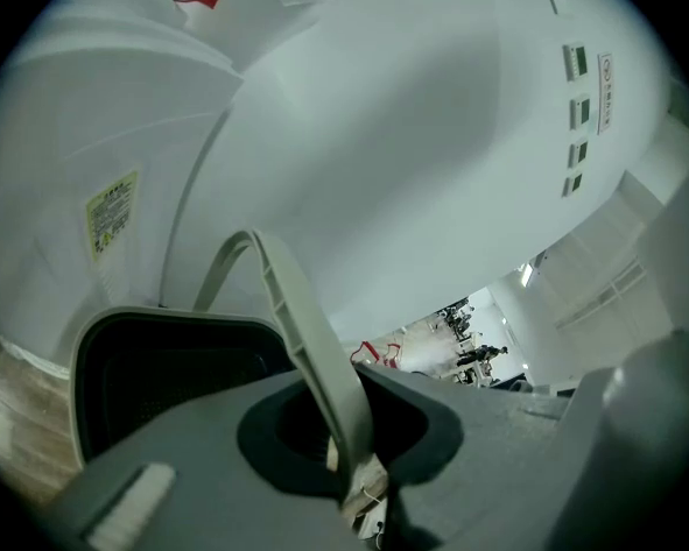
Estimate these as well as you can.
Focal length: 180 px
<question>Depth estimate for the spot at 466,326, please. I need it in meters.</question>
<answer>About 4.566 meters.</answer>
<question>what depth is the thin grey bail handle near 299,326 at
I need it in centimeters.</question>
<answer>It's roughly 8.3 centimeters from the lens.</answer>
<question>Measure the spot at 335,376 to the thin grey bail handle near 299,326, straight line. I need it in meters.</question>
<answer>Roughly 0.030 meters in a straight line.</answer>
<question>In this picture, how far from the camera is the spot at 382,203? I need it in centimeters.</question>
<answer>About 33.8 centimeters.</answer>
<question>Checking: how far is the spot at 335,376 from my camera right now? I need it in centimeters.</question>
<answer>Looks like 7.7 centimeters.</answer>
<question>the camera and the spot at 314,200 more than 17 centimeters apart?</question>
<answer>Yes</answer>
